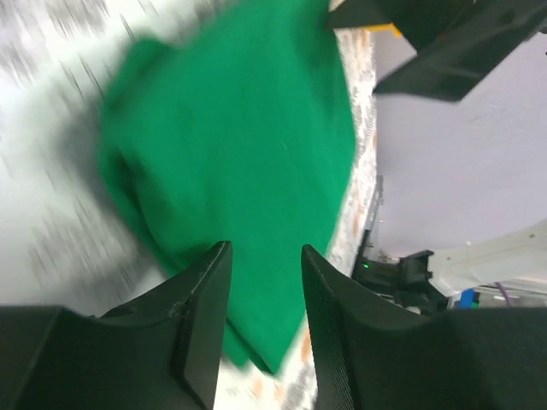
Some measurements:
Distance from the claw tips to the green cloth located at (228, 138) is estimated at 5.6 centimeters.
